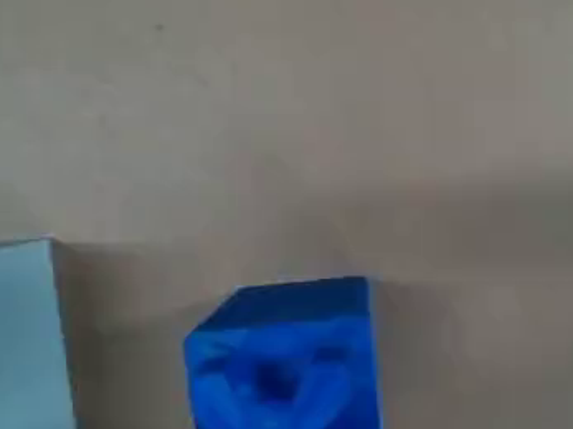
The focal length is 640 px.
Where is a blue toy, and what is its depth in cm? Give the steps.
Pixel: (284, 396)
Edge pixels: (191, 412), (381, 392)
Size in pixels = √((381 − 191)² + (412 − 392)²) = 191 px
Actual size ≈ 4.4 cm
Depth = focal length × actual size / size in pixels = 640 × 4.4 / 191 = 14.7 cm
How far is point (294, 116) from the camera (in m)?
0.211
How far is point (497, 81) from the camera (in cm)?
20.9
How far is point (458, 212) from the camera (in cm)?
21.5
